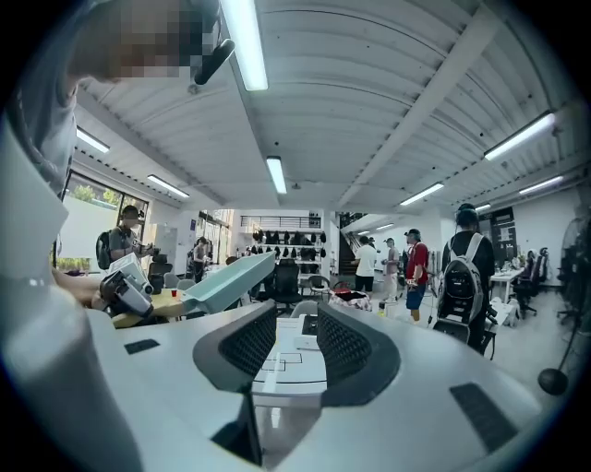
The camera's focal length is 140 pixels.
i need the depth for the spot at column 317, row 148
A) 2.07 m
B) 1.05 m
=> A
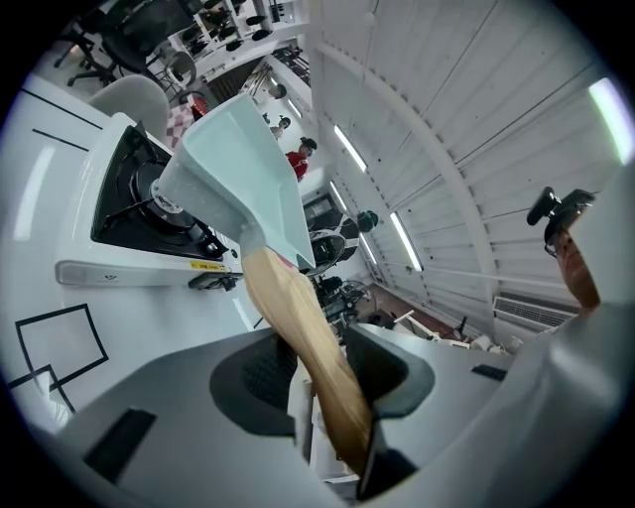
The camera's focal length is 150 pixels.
i need the depth for the handle at column 298, row 321
A) 0.06 m
B) 0.09 m
=> B
